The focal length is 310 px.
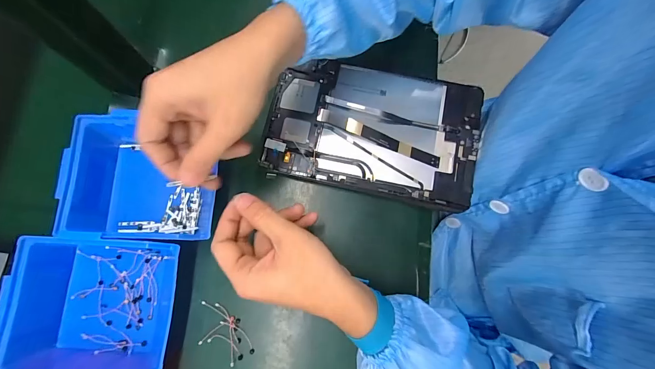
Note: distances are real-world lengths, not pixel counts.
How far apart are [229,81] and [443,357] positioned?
0.893 ft

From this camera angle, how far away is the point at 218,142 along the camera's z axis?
0.239m

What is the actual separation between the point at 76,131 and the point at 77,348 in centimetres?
22.1

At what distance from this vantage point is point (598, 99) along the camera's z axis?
0.242 m

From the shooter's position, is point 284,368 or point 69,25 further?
point 284,368

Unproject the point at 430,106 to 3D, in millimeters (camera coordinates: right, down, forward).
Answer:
(122, -92, 365)

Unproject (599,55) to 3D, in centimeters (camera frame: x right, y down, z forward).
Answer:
(19.9, -9.4, 22.6)

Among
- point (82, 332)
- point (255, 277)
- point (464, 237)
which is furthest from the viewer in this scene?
point (464, 237)

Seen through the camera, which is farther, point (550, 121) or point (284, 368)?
point (284, 368)

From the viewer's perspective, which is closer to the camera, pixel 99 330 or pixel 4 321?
pixel 4 321

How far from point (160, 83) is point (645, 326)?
1.238ft

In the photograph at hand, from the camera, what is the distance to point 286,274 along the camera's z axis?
24.4cm

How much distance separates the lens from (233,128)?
0.238 metres

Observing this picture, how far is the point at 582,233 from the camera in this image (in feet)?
0.798

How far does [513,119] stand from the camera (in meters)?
0.292

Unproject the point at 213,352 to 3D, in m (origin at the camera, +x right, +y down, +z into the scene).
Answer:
(-0.118, 0.174, 0.321)

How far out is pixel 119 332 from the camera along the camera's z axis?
12.73 inches

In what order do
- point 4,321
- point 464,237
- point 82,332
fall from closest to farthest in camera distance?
point 4,321 < point 82,332 < point 464,237

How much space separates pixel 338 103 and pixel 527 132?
0.643 feet

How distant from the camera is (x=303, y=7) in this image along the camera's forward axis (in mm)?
244

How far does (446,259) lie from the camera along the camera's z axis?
0.448 metres

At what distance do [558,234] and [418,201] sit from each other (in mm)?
128

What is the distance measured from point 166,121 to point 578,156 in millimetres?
324
